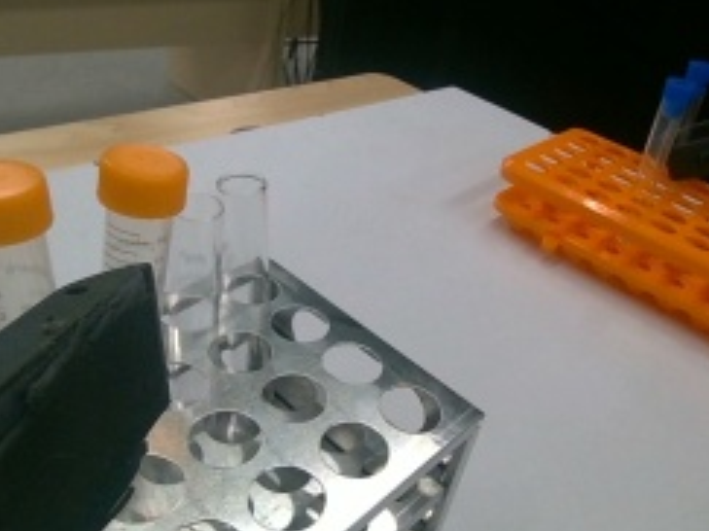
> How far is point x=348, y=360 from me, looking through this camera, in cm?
about 30.1 centimetres
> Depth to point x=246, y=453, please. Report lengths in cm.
about 16.0 centimetres
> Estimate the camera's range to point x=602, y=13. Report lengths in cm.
about 110.6 centimetres
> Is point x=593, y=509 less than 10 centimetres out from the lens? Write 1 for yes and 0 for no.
0
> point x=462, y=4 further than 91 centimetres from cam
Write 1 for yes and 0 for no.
1
